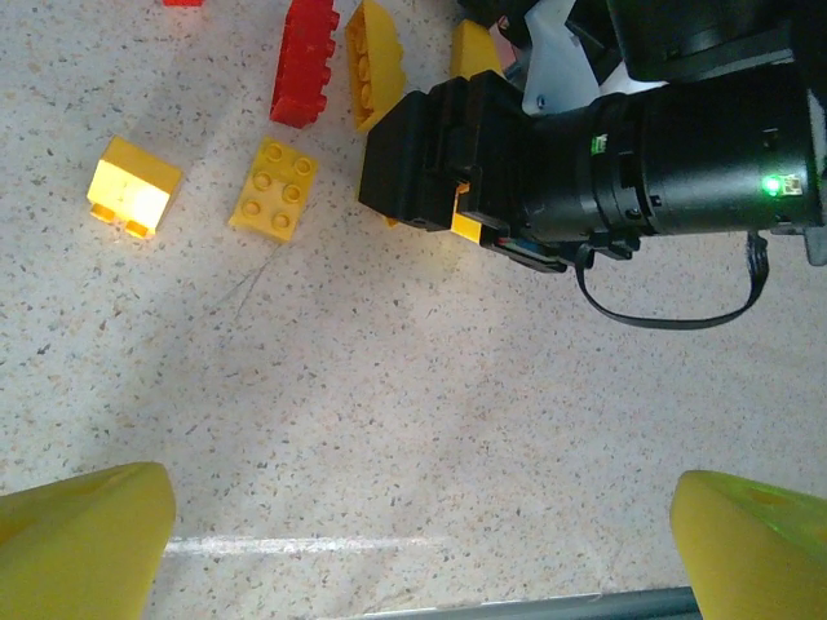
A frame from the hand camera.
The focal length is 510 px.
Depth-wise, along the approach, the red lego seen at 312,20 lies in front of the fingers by 234 mm.
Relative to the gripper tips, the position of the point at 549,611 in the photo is lower.
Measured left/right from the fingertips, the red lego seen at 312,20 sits 59 mm to the left.
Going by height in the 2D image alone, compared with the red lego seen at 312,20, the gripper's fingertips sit lower.
